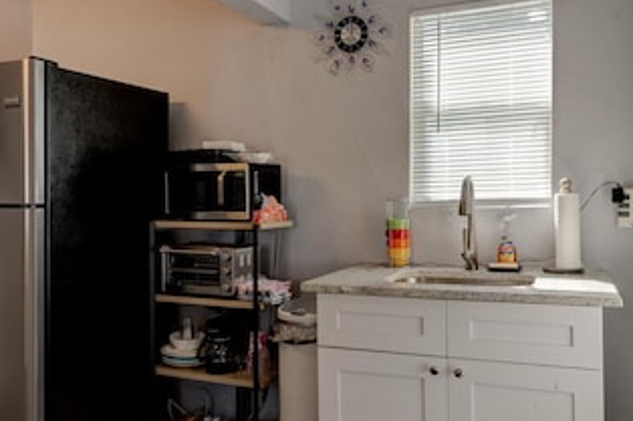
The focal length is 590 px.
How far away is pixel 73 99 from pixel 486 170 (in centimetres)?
175

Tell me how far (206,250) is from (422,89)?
46.8 inches

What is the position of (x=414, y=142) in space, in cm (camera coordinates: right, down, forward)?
(44, -31, 259)

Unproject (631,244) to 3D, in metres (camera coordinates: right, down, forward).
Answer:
(1.20, 0.13, 2.21)

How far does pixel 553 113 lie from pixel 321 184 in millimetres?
1051

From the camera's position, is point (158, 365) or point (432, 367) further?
point (158, 365)

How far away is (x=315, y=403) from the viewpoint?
2.34 metres

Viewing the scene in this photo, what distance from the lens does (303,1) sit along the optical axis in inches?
108

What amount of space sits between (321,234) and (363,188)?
0.30m

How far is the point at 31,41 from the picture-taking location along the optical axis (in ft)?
11.1

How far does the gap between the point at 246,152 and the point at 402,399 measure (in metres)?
1.35

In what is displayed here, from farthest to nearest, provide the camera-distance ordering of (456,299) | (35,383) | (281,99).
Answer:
(281,99) → (35,383) → (456,299)

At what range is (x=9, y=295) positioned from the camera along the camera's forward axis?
2365 millimetres

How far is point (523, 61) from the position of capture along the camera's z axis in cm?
239

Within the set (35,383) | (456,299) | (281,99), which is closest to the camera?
(456,299)

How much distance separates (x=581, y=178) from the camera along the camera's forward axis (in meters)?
2.28

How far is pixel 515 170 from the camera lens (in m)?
2.41

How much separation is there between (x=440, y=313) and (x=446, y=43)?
4.02 feet

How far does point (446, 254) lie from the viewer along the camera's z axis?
252 centimetres

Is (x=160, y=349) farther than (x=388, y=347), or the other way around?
(x=160, y=349)

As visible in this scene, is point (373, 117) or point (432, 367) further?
point (373, 117)

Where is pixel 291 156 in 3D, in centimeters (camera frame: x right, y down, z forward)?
(-11, -26, 280)

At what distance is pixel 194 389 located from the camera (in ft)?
9.88
